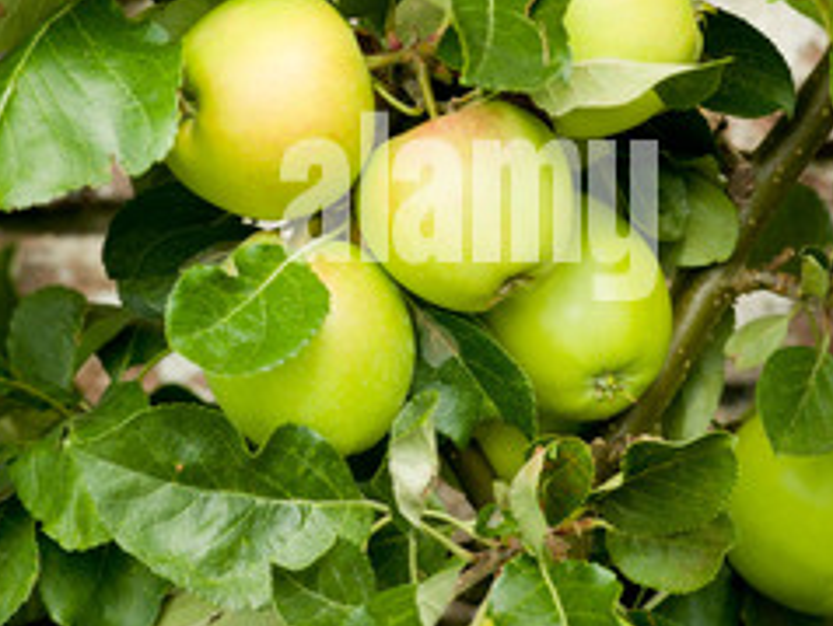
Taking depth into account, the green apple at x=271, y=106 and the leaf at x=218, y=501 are 11.8 cm apart.
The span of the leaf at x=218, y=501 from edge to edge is 5.0 cm.
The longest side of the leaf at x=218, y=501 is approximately 8.6 cm.
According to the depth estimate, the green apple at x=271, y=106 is 65.1 cm from the camera.
